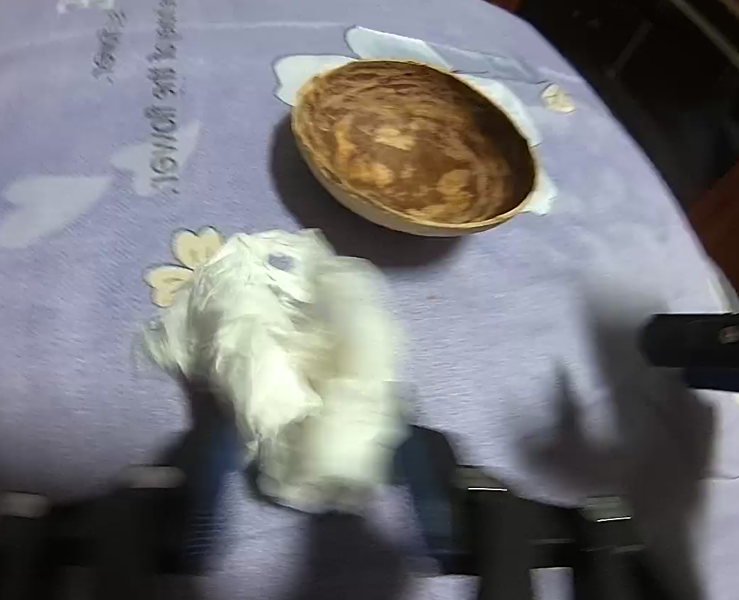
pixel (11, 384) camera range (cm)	9.8
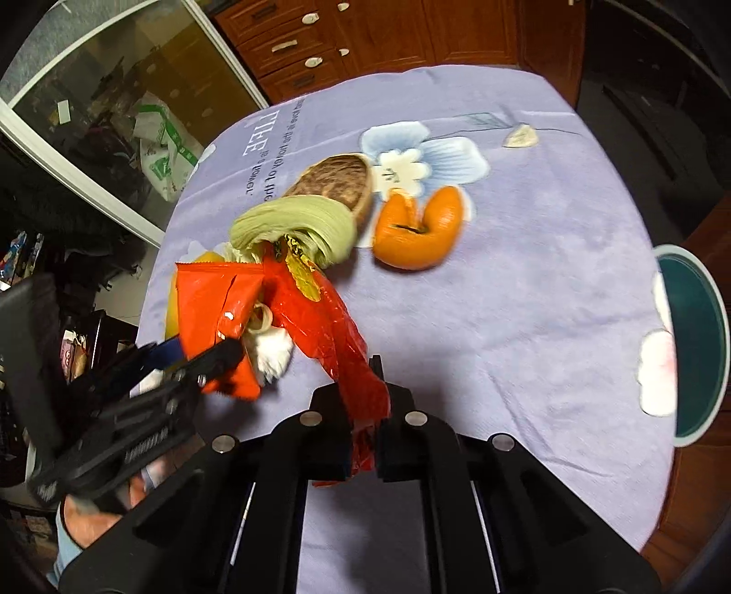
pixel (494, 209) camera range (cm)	20.3
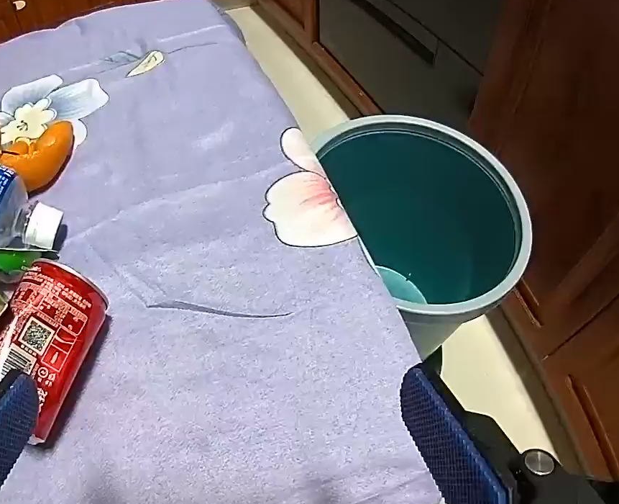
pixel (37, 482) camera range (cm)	19.0
